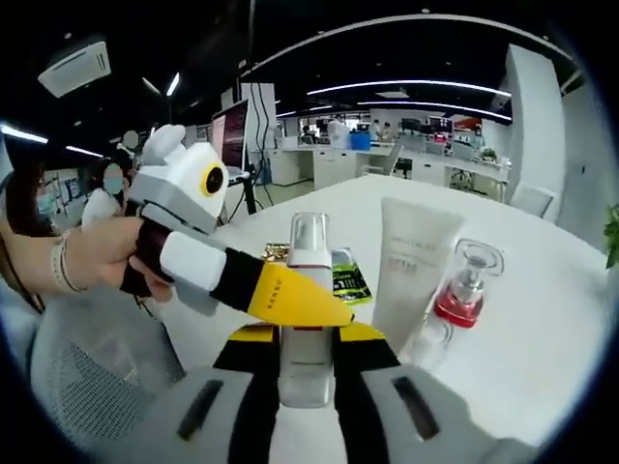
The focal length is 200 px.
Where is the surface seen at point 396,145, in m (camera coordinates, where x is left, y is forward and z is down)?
(-1.023, 2.048, -0.992)

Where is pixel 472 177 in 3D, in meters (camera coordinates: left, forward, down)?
(-3.243, 2.924, -1.060)

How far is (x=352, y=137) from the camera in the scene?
108.18 inches

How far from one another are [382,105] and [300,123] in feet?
8.035

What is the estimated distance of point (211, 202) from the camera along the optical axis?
0.502ft

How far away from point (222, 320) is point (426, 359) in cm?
26.7

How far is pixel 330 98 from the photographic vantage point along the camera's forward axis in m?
4.804

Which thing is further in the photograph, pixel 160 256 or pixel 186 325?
pixel 186 325

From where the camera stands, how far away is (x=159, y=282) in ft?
0.400

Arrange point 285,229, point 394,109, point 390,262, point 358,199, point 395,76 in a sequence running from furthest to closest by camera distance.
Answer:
1. point 394,109
2. point 395,76
3. point 358,199
4. point 285,229
5. point 390,262

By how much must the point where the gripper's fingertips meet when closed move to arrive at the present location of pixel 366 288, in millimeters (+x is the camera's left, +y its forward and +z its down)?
(-83, 182, 37)

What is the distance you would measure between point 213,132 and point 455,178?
411.5cm

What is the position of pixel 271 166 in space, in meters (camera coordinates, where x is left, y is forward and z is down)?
(0.711, 3.813, -1.265)

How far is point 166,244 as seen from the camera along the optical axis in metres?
0.085

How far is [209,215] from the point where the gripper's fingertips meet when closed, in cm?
12.0

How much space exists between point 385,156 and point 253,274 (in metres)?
2.589

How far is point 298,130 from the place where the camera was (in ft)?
16.972

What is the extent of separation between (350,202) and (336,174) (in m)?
2.323

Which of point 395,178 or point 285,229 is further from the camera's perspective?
point 395,178

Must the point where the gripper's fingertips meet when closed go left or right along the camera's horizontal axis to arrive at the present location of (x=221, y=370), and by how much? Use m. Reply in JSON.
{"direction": "left", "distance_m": 0.041}

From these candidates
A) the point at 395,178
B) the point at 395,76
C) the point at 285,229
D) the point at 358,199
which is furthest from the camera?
the point at 395,76

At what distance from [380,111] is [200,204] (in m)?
5.976

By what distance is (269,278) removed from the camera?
0.291 feet

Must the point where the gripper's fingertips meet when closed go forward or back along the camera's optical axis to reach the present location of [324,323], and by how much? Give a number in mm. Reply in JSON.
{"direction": "back", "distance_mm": 38}

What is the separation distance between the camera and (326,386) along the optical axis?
7.9cm

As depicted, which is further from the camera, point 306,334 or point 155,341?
point 155,341

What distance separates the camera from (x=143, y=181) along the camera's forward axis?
10.7 centimetres
